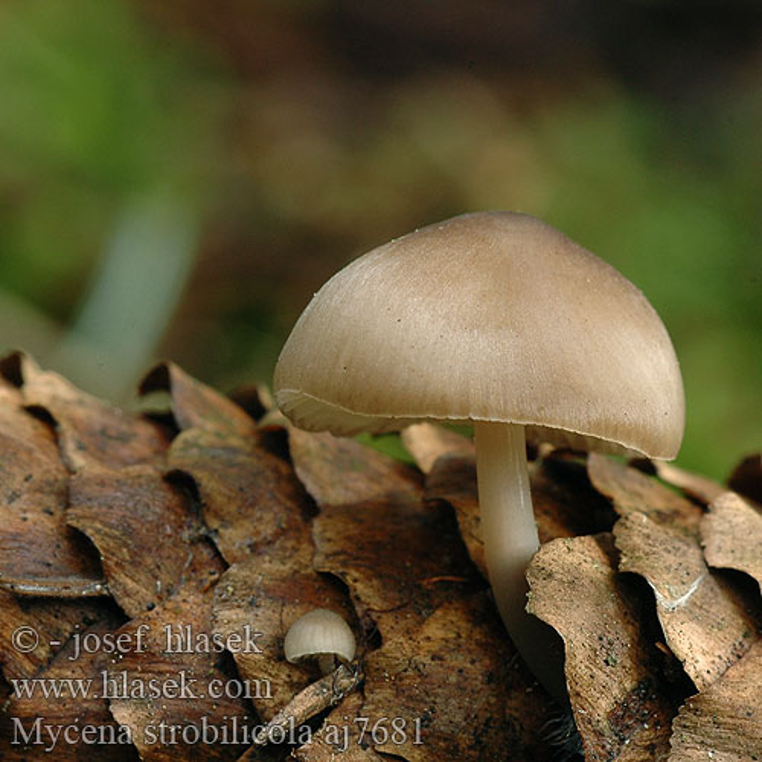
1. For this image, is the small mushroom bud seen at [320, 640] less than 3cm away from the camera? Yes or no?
No.
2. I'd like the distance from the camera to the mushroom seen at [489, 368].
7.4cm.
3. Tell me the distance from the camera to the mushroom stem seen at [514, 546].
7.9cm.
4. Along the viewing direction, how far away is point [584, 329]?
7.6cm.
